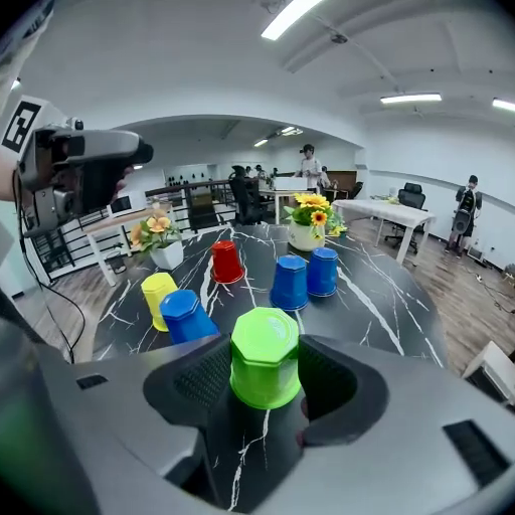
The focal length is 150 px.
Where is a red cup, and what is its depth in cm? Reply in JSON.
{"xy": [227, 271], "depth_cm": 32.0}
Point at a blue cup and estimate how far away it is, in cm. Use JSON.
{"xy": [288, 294], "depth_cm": 24.5}
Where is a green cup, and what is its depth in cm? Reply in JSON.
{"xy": [264, 378], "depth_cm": 9.9}
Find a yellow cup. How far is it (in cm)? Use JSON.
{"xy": [158, 285], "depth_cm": 19.6}
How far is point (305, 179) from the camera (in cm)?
275.4
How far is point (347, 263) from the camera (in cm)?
38.8
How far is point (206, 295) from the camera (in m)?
0.292
